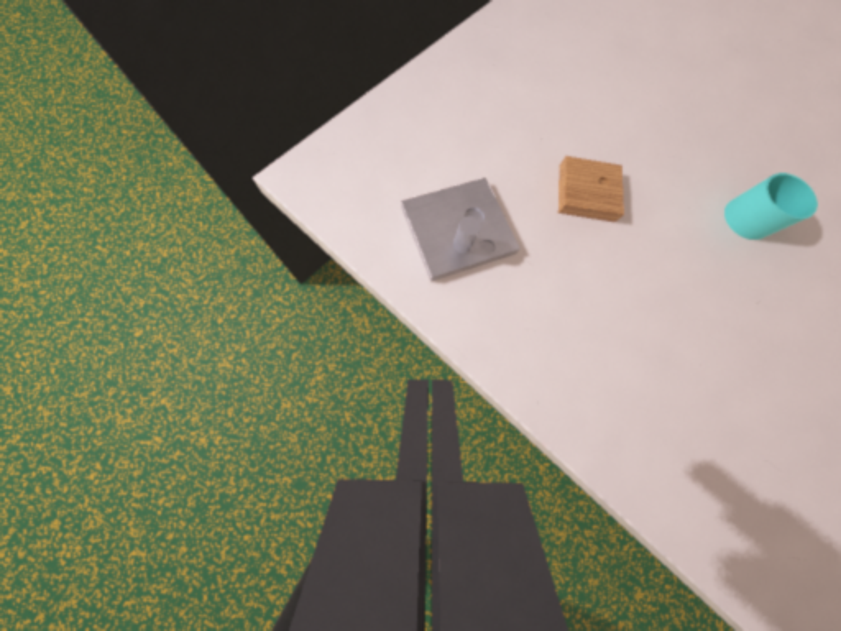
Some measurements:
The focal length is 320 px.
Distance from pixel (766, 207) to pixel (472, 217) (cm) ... 31.5 centimeters
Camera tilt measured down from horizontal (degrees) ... 74 degrees
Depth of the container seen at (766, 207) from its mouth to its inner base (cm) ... 4.0 centimeters
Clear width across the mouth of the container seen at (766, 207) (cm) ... 5.0 centimeters
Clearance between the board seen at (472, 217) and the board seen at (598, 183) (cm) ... 6.7 centimeters
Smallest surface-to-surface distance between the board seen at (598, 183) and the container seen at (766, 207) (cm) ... 13.2 centimeters
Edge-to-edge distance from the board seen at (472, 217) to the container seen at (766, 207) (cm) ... 25.8 centimeters
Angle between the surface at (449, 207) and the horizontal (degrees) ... 0 degrees
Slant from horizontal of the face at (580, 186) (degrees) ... 0 degrees
